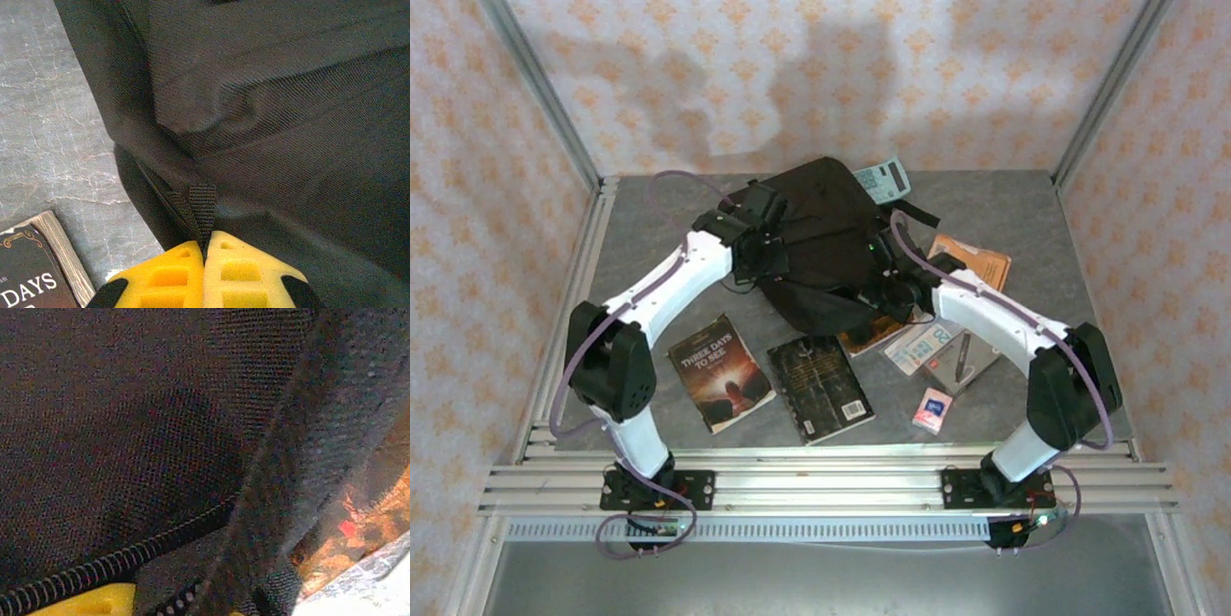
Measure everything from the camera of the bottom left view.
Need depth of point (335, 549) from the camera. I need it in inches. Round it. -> 7
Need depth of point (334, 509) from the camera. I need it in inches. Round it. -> 7
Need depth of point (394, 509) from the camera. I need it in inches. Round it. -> 7
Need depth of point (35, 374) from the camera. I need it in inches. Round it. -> 6
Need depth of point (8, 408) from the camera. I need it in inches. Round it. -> 6
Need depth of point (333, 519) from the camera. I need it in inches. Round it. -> 7
